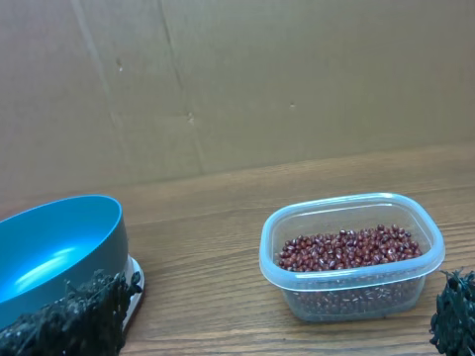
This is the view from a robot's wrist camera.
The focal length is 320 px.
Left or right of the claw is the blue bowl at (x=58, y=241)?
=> left
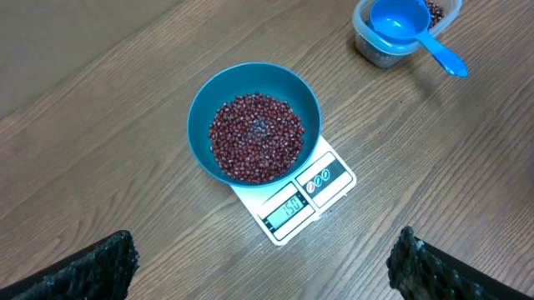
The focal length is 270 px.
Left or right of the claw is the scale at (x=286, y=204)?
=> right
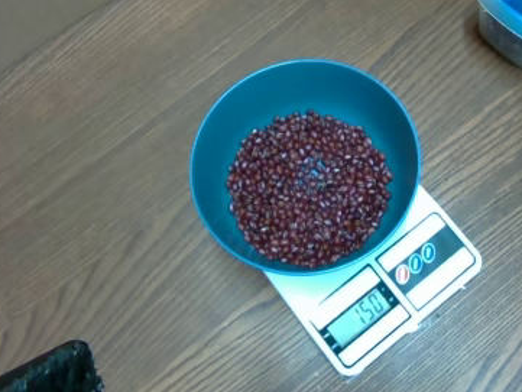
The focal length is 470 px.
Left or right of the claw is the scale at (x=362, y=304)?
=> right
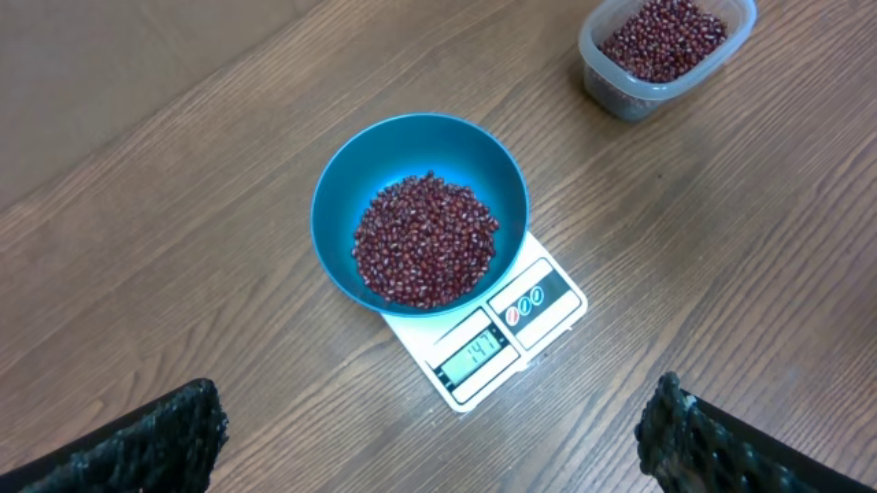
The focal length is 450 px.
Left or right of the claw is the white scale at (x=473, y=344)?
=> right
